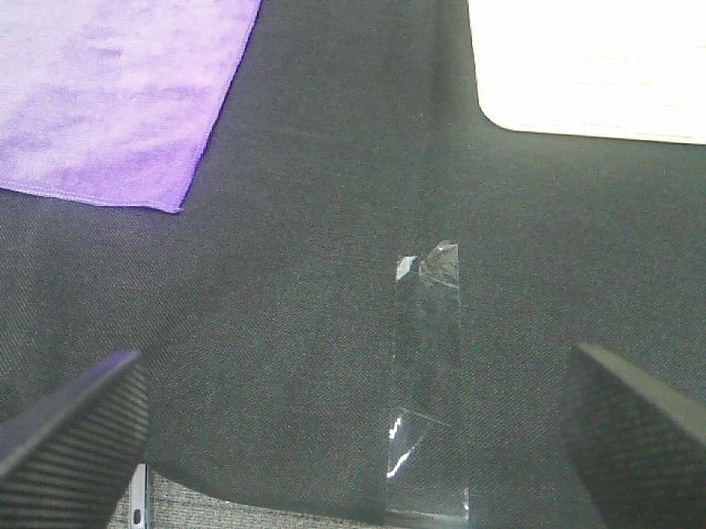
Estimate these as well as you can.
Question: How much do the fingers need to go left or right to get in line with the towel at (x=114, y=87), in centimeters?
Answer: Left: 20 centimeters.

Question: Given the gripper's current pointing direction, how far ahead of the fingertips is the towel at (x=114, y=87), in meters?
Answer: 0.40 meters.

